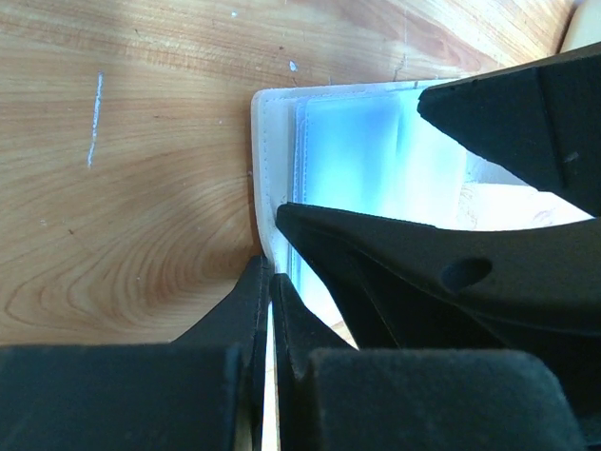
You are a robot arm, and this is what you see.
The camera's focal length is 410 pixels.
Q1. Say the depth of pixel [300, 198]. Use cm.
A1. 15.3cm from the camera.

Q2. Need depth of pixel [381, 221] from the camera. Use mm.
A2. 102mm from the camera.

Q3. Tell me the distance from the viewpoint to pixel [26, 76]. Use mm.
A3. The camera is 86mm from pixel [26, 76].

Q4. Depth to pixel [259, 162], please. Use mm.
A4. 137mm or so.

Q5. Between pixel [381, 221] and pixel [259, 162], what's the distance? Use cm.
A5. approx 5.2cm

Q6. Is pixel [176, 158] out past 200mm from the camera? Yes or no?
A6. no

